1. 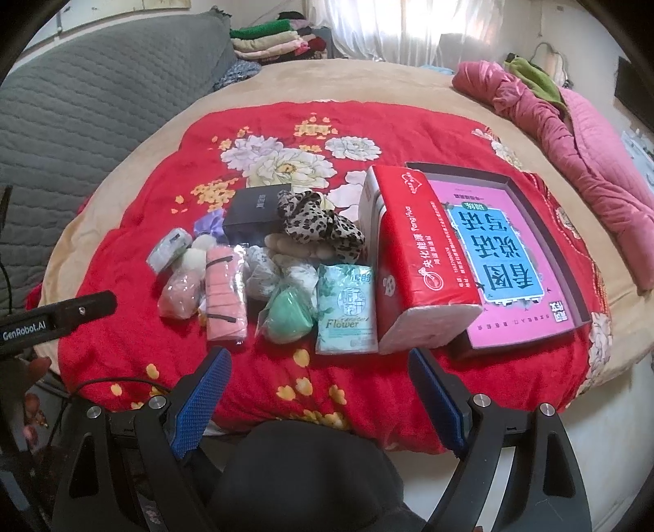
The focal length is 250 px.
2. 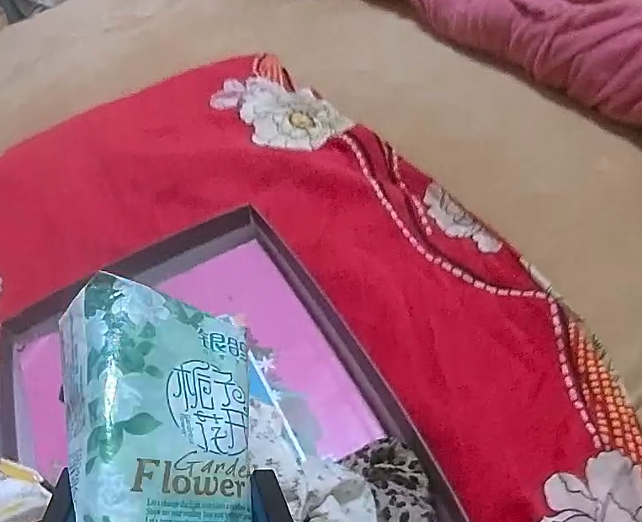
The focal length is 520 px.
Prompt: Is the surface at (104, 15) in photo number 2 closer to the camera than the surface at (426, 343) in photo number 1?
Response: No

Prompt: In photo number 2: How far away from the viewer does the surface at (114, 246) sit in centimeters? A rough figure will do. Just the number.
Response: 44

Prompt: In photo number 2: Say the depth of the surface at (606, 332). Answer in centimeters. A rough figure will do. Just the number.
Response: 32

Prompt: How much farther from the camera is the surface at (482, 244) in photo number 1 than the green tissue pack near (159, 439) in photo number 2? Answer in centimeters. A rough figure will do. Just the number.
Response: 20

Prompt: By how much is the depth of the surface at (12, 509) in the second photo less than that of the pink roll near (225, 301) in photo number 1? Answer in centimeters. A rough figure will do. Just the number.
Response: 8

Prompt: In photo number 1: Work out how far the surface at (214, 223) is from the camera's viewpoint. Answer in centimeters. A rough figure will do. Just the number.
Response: 30

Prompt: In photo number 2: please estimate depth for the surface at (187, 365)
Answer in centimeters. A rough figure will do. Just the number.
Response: 11

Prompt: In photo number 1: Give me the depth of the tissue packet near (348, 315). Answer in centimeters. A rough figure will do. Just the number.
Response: 21

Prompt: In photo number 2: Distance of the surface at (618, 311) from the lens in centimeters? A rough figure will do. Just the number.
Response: 33

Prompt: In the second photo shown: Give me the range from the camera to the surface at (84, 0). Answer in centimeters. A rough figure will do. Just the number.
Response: 139

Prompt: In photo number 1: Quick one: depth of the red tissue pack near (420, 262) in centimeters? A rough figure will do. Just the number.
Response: 18

